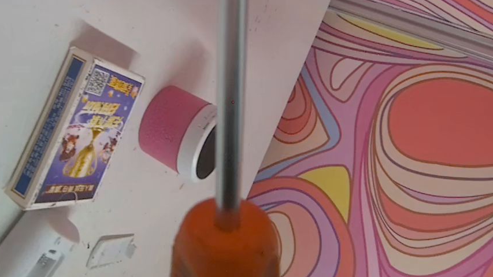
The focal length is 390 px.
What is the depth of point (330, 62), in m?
0.803
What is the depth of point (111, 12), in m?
0.246
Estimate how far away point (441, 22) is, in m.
0.734
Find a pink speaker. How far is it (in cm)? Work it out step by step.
Location: (178, 119)
Endpoints: (166, 165), (200, 98)
Span in the image = sqrt((200 - 166)^2 + (165 - 98)^2) = 75 px
Physical span: about 5.8 cm
Depth = focal length * physical span / span in the image = 390 * 5.8 / 75 = 30.2 cm
